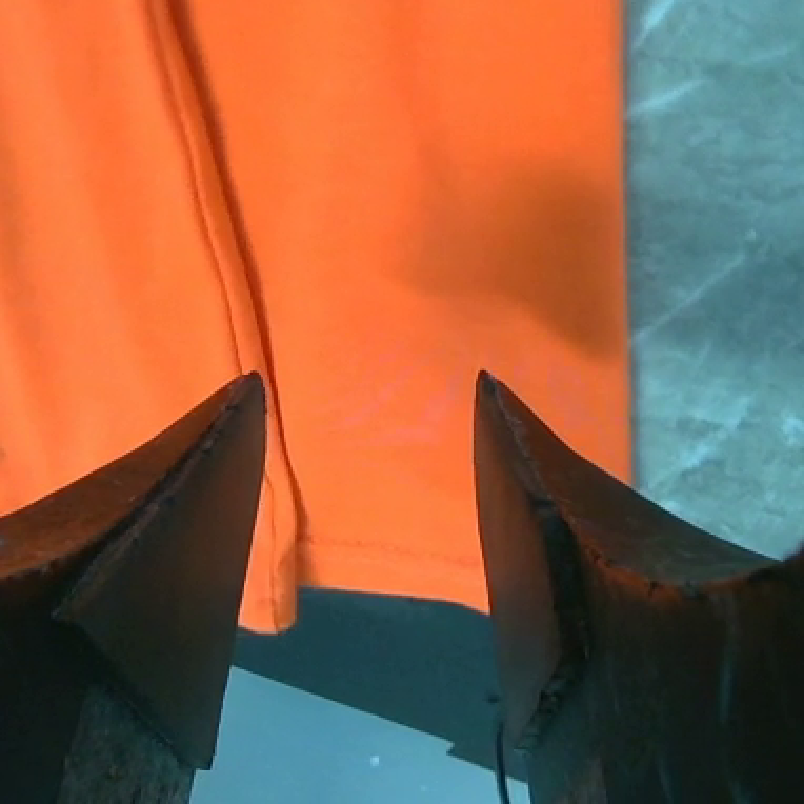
What forward distance along the gripper's pointing direction separates the fingertips from the orange cloth seen at (190, 89)? No need to be exact. Answer in a sentence. Answer: The forward distance from the fingertips along the tool axis to the orange cloth seen at (190, 89) is 0.06 metres.
State whether the orange cloth seen at (190, 89) appears left or right of the gripper. Answer in a sentence. Answer: Relative to my fingers, the orange cloth seen at (190, 89) is on my left.
